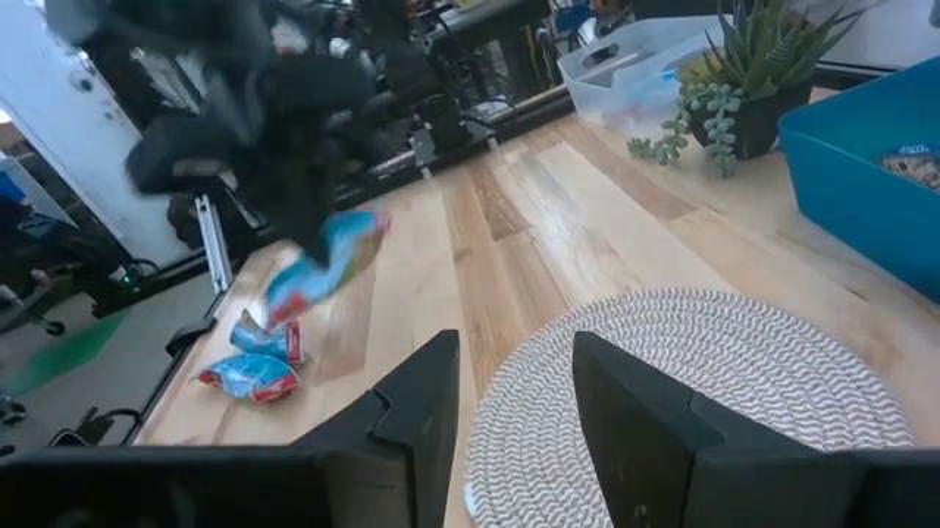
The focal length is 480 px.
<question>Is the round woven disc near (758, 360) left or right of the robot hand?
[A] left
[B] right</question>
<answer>B</answer>
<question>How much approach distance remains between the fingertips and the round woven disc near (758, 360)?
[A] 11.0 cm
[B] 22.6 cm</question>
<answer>A</answer>
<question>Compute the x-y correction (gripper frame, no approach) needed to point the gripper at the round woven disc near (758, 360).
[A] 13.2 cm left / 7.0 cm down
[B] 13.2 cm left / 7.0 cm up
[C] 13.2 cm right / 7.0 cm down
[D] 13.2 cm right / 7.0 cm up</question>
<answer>C</answer>
